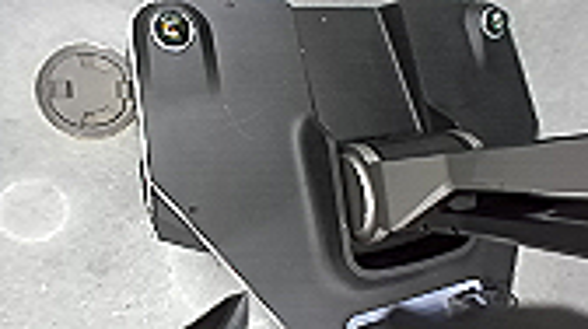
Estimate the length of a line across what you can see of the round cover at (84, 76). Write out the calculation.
True size ≈ 18.2 cm
Edges: (84, 43), (84, 134)
Size in the image = 134 − 43 = 91 px
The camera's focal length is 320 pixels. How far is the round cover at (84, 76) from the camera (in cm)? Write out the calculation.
Distance = focal length × true size / size in the image = 320 × 18.2 / 91 = 64.0 cm
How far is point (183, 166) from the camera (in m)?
0.392
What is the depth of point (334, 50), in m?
0.523
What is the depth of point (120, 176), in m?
0.652
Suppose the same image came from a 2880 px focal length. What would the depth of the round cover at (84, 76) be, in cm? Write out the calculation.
Distance = focal length × true size / size in the image = 2880 × 18.2 / 91 = 576.0 cm
